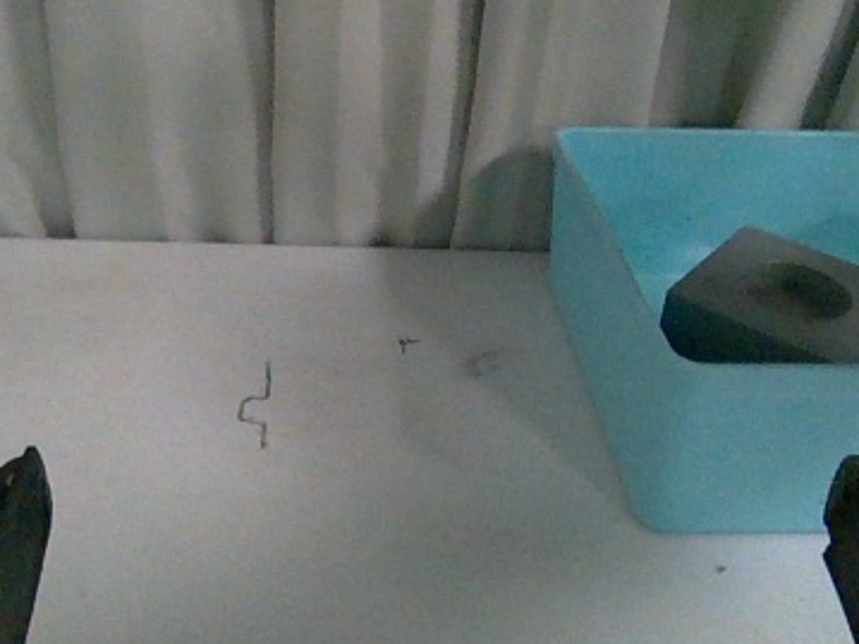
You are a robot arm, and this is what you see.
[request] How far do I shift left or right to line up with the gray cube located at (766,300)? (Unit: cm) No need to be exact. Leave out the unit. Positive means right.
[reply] 20
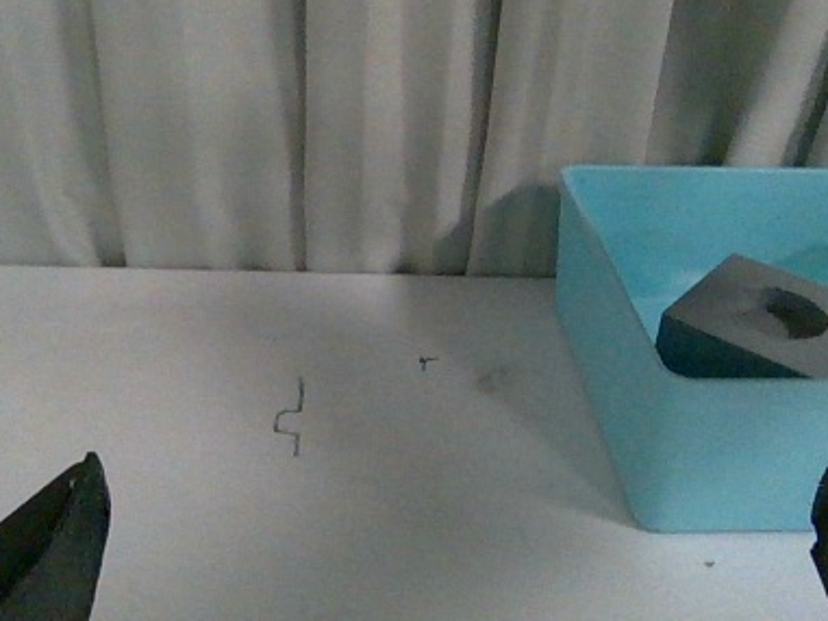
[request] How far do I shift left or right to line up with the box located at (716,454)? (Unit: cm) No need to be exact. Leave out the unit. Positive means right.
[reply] 15
